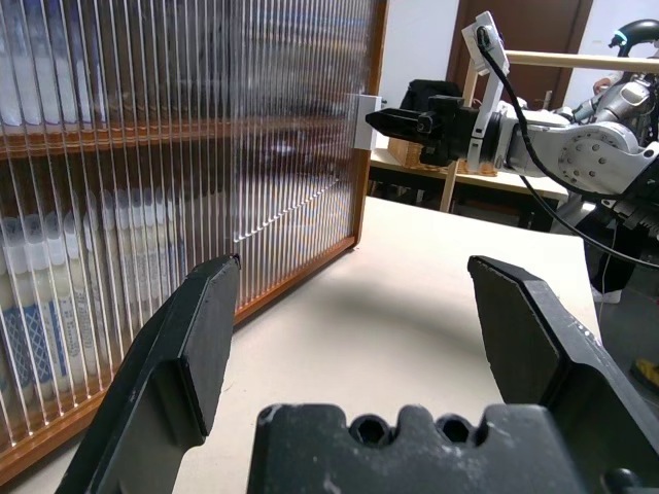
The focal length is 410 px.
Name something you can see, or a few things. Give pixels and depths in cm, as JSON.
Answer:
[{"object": "white bottles", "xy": [42, 320], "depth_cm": 20.0}]

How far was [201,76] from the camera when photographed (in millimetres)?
243

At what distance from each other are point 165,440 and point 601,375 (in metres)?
0.073

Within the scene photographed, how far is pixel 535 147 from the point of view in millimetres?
354

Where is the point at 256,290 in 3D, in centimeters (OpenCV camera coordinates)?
(-6.3, 3.8, 35.0)

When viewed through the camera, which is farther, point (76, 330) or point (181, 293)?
point (76, 330)

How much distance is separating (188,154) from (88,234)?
76 mm

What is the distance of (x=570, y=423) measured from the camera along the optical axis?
7.0cm

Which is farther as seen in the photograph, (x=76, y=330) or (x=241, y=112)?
(x=241, y=112)

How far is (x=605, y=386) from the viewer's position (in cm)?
6.4

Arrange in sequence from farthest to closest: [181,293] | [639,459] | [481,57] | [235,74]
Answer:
[481,57], [235,74], [181,293], [639,459]

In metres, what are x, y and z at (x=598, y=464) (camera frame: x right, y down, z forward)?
(0.044, 0.036, 0.065)

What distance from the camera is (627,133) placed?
321 mm

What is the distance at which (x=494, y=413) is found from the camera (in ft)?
0.199

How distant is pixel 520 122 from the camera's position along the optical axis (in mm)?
353

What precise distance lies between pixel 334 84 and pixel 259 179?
12.6 cm

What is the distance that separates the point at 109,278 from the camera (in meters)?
0.226

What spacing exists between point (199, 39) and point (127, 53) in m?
0.049
